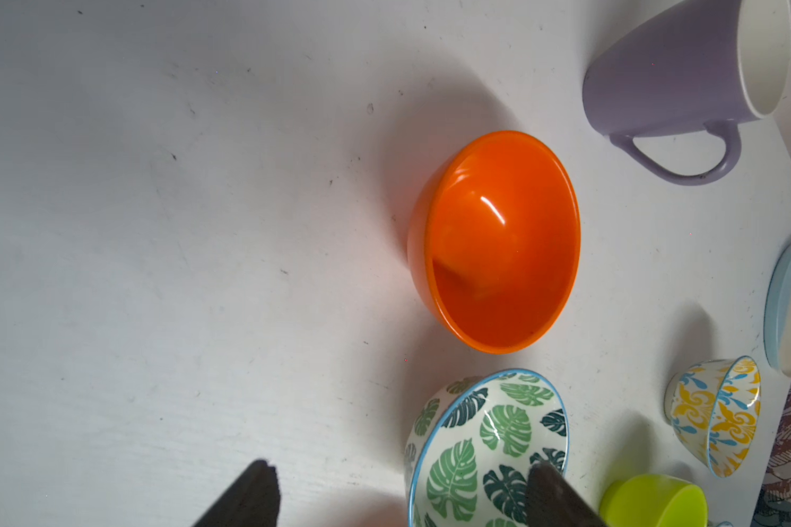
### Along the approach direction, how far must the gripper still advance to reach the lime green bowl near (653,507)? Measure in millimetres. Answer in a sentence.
The along-axis distance from the fingertips to the lime green bowl near (653,507) works out to 128 millimetres.

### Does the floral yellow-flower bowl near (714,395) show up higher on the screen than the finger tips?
Yes.

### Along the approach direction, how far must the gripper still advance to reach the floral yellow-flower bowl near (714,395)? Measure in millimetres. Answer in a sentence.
The along-axis distance from the fingertips to the floral yellow-flower bowl near (714,395) works out to 195 millimetres.

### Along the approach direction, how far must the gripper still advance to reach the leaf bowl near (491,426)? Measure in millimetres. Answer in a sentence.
The along-axis distance from the fingertips to the leaf bowl near (491,426) works out to 119 millimetres.

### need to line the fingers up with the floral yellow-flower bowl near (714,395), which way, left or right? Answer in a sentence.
Relative to the end effector, the floral yellow-flower bowl near (714,395) falls on the right.

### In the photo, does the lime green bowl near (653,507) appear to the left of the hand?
No

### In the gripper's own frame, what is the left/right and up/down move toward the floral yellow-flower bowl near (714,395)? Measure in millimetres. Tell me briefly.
Go 297 millimetres to the right and 162 millimetres down.

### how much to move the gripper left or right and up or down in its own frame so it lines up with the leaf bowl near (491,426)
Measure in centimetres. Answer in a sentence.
It's 6.1 centimetres to the right and 11.5 centimetres down in the gripper's frame.

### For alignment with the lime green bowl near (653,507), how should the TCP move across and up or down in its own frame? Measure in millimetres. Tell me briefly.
Shift 214 millimetres to the right and 218 millimetres down.

